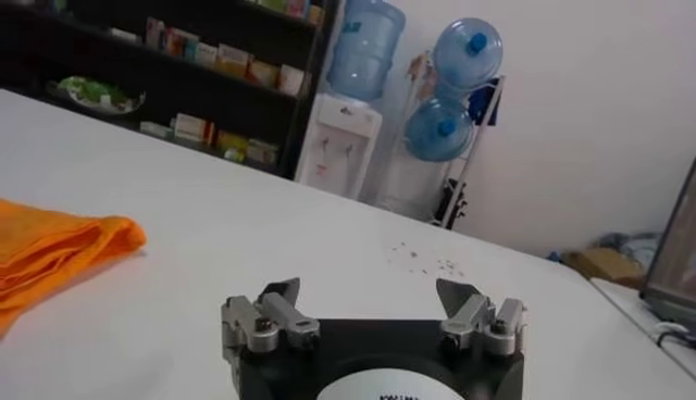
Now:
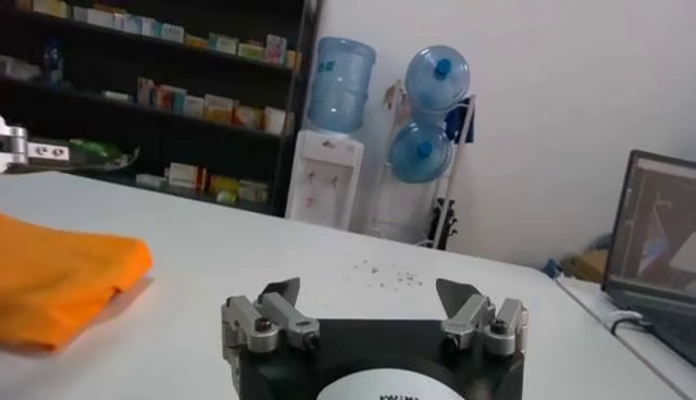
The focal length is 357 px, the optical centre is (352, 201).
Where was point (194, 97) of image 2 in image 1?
[207, 45]
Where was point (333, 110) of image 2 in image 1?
[354, 75]
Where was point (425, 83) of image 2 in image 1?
[455, 57]
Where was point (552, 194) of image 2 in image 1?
[564, 186]
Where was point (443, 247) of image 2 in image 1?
[450, 228]
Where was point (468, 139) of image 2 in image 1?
[490, 122]
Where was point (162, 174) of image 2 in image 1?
[168, 124]
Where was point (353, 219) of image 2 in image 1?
[364, 191]
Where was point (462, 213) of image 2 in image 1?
[471, 197]
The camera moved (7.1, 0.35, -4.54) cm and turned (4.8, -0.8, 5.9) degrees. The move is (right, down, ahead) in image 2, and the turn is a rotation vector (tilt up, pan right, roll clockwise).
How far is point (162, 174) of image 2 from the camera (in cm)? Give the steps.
Match in image 1: (168, 124)
Lens distortion: small
Without the rotation = (168, 124) rotated by (-4.8, 0.8, -5.9) degrees = (171, 174)
Shift in x = 171 − 162 = 9 px, too small to triangulate
Depth by eye ≈ 198.2 cm
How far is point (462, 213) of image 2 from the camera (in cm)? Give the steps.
Match in image 1: (471, 197)
Lens distortion: small
Without the rotation = (471, 197) rotated by (-4.8, 0.8, -5.9) degrees = (477, 214)
Shift in x = 477 − 462 = 15 px
Pixels from centre = 477 − 352 = 125 px
Depth = (focal length × move right − pixels from centre × move ahead) ÷ shift = (357 × 7.1 − 125 × (-4.54)) ÷ 15 = (2534.7 − (-567.5)) ÷ 15 = 3102.2 ÷ 15 = 206.8 cm
